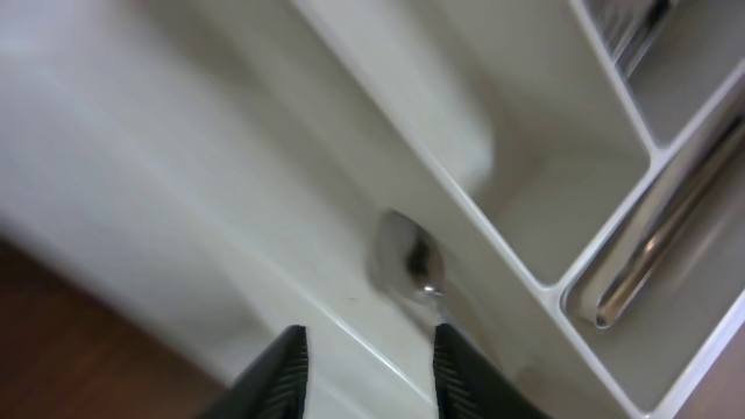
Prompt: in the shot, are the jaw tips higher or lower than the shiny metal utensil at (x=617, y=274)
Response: lower

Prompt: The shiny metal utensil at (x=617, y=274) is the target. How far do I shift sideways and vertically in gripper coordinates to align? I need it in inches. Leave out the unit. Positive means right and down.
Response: [5.4, 2.1]

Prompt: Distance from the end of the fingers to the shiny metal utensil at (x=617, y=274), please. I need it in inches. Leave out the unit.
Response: 7.1

